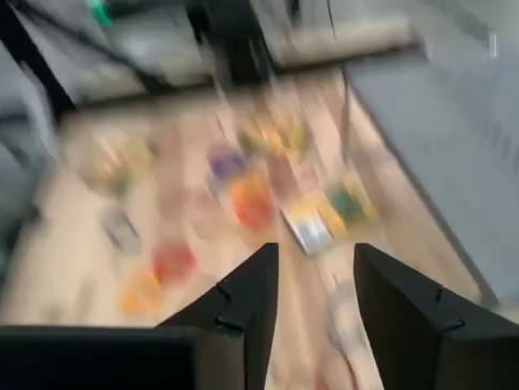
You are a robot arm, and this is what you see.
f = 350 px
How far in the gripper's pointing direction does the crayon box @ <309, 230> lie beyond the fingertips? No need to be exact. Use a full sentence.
The approach-axis offset between the TCP and the crayon box @ <309, 230> is 32 centimeters.
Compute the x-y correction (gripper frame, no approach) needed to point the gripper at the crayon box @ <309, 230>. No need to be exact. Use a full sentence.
Move the gripper 2 centimeters to the right and 15 centimeters down.
